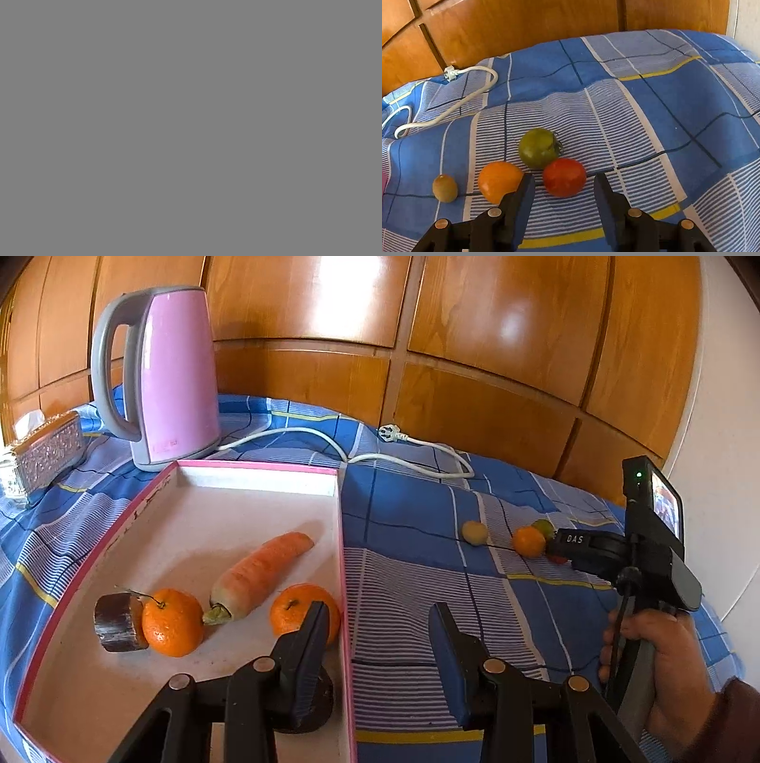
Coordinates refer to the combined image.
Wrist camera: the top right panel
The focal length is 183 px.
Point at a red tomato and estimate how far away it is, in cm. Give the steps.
Pixel: (564, 176)
Edge pixels: (543, 181), (586, 173)
Span in pixels = sqrt((586 - 543)**2 + (181 - 173)**2) = 44 px
Physical span ~ 3.1 cm
Distance from the camera = focal length * physical span / span in pixels = 183 * 3.1 / 44 = 12.9 cm
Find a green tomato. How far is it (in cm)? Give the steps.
Pixel: (538, 147)
Edge pixels: (521, 160), (554, 135)
Span in pixels = sqrt((554 - 521)**2 + (160 - 135)**2) = 41 px
Physical span ~ 3.3 cm
Distance from the camera = focal length * physical span / span in pixels = 183 * 3.3 / 41 = 14.7 cm
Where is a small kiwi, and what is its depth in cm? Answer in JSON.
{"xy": [445, 188], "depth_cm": 13.3}
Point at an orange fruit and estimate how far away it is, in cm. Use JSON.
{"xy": [499, 181], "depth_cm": 12.1}
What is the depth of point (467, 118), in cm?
19.8
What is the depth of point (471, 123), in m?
0.191
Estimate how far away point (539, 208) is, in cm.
12.6
